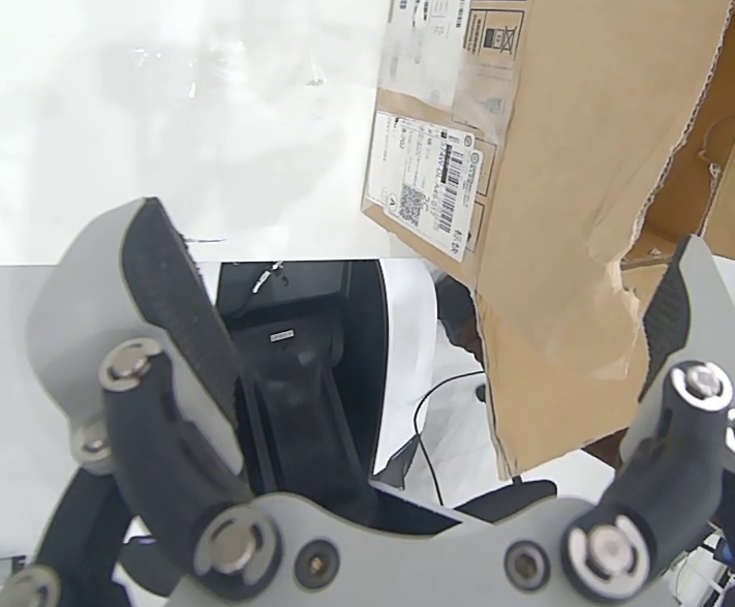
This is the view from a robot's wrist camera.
### In this picture, how far from the camera is the point at (468, 184) in metres? Leave out the unit.
0.299

### Estimate how far from the lens the box near (610, 81) is. Answer in metres. Leave out the unit.
0.188

### From where the camera is, is the point at (310, 417) the more distant one compared to the point at (661, 556)? True or false?
true

### Compute the depth of the point at (441, 306) in camera coordinates. Answer in metres. Leave out the unit.
1.405

### How far does the camera sit from the point at (169, 284) in metres? Leave out the unit.
0.104

### Estimate depth: the point at (198, 391). Answer in metres. Leave out the unit.
0.093

